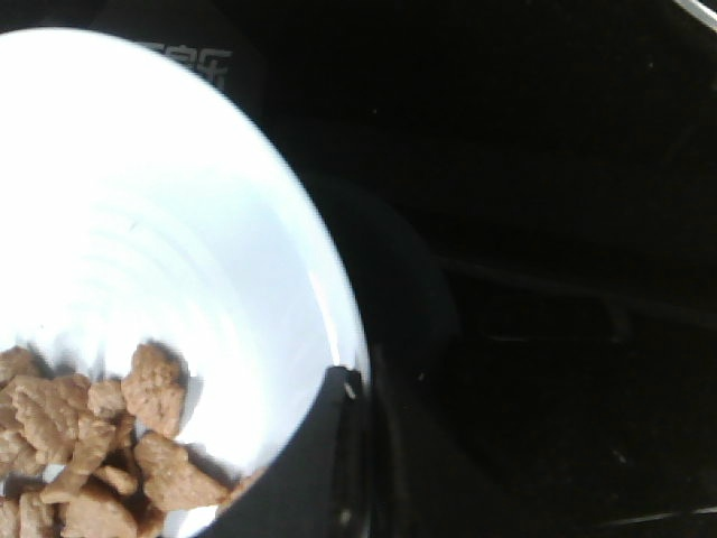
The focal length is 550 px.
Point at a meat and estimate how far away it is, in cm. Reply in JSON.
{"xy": [175, 484], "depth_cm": 13.2}
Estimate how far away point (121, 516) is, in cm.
12.6
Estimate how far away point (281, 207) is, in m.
0.123
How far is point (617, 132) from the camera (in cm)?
15.6
